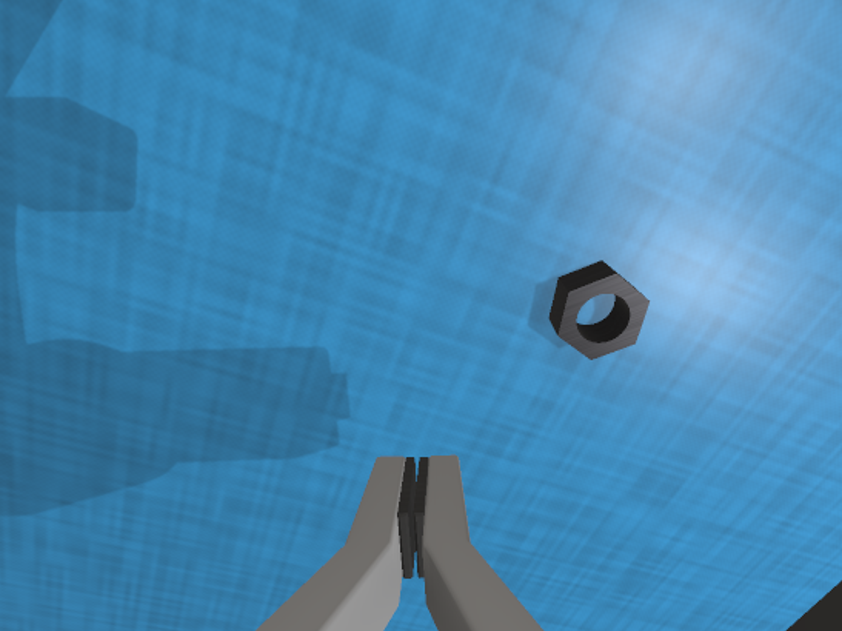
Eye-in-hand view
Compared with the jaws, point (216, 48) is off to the left.
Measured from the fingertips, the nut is 110 millimetres away.
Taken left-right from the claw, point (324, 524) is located 61 millimetres left.
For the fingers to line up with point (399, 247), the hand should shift 12 millimetres left.
